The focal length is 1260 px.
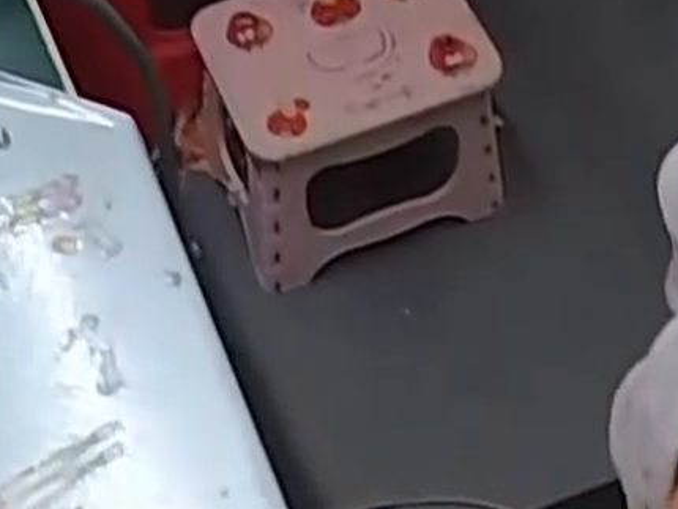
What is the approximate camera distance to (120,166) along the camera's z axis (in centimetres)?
30.0

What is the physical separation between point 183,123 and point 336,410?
1.046ft

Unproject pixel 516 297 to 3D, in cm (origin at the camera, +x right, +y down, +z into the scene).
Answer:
(18.2, 4.4, 128.4)

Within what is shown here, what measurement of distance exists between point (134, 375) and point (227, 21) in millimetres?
775

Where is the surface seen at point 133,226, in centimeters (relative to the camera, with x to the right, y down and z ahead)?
(-4.7, -0.6, 28.9)

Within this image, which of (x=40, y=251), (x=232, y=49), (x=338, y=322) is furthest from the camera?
(x=338, y=322)

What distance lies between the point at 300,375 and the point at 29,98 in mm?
912

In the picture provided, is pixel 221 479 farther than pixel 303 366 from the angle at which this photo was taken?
No

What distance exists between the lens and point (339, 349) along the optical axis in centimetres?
120.9

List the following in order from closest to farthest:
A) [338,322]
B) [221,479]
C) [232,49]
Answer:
[221,479] → [232,49] → [338,322]

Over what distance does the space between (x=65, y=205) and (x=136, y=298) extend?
1.30 inches

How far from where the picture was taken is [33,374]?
0.27 metres

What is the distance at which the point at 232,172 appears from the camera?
3.769 ft

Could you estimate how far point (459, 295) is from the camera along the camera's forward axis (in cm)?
124.6

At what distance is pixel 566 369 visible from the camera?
1359 millimetres

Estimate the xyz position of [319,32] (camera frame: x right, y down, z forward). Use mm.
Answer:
(-16, -183, 1045)

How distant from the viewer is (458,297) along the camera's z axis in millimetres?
1248

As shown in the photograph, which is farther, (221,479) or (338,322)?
(338,322)

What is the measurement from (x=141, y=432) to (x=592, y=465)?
1.23 metres

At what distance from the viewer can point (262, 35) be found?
1.03 m

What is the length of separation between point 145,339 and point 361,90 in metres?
0.77

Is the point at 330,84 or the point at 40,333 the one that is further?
the point at 330,84

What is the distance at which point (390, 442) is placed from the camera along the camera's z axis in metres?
1.31
